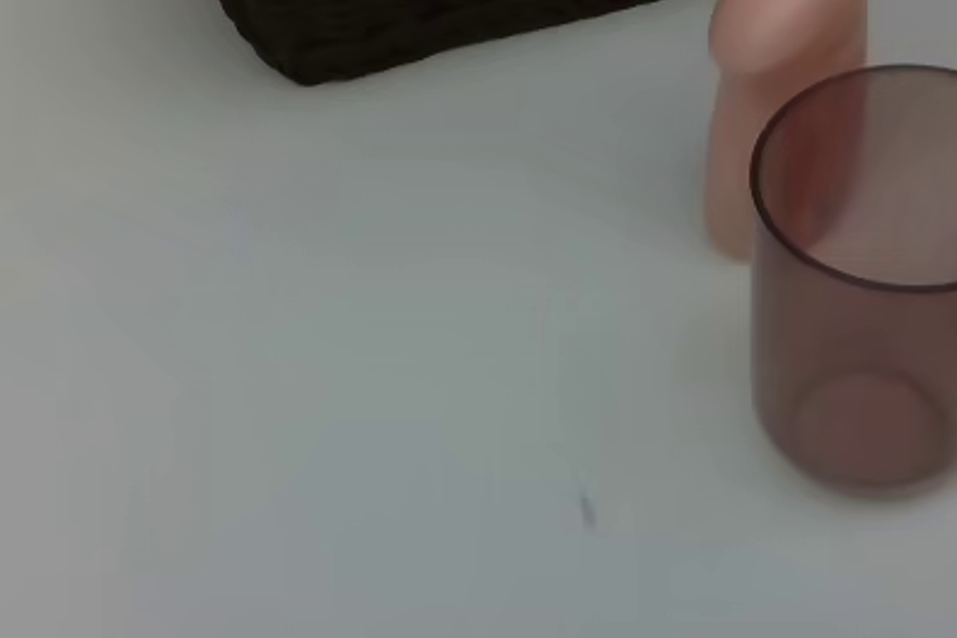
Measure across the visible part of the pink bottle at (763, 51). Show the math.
Real size ≈ 4.4 cm
Edge pixels: (708, 48), (865, 57)
Apparent size = √((865 - 708)² + (57 - 48)²) = 157 px
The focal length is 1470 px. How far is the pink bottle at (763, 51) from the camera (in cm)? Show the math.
Distance = focal length · real size / apparent size = 1470 · 4.4 / 157 = 41.2 cm
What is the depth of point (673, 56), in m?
0.50
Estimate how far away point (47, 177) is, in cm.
48.7
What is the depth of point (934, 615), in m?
0.38
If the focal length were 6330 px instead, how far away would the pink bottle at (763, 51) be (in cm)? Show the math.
Distance = focal length · real size / apparent size = 6330 · 4.4 / 157 = 177.4 cm
